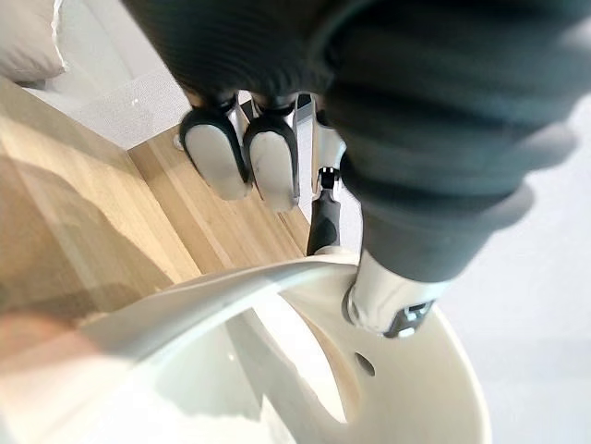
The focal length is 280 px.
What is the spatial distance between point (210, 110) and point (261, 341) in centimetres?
11.5

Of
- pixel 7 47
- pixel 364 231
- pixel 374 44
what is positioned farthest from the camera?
pixel 7 47

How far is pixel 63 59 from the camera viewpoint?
56.9 centimetres

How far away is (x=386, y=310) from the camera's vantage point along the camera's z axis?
0.078m

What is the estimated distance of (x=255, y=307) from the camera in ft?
0.514

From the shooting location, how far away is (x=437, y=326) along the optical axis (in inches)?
4.30

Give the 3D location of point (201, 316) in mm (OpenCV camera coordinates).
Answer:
(-26, 22, 71)

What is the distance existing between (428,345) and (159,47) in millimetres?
134

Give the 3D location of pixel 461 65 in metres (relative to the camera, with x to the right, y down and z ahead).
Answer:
(0.023, -0.023, 0.040)

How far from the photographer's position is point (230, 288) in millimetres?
79

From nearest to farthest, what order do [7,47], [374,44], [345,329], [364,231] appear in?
1. [374,44]
2. [364,231]
3. [345,329]
4. [7,47]

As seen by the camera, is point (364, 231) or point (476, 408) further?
point (476, 408)

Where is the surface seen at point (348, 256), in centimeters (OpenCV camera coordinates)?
(1.5, 0.9, 9.5)

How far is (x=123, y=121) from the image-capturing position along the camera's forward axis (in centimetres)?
15.5

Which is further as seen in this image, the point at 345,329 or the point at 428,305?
the point at 345,329

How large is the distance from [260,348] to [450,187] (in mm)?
128

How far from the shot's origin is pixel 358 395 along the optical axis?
145 mm

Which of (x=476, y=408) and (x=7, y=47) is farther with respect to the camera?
(x=7, y=47)

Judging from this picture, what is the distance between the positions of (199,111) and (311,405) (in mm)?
148

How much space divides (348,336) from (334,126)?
9.2cm

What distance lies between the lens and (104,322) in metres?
0.070

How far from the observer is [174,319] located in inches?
2.74

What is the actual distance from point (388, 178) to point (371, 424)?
0.470 ft
